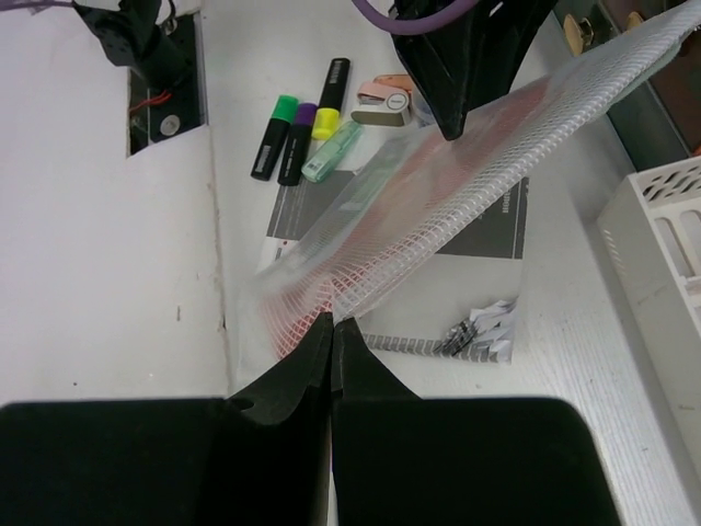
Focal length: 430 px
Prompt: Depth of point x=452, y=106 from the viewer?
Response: 0.282 m.

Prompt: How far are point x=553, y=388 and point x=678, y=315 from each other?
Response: 0.114 m.

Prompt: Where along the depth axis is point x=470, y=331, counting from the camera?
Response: 0.336 m.

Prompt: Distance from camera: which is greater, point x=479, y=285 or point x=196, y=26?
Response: Point x=196, y=26.

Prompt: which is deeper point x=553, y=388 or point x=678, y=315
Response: Point x=553, y=388.

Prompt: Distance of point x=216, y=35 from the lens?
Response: 0.590 m.

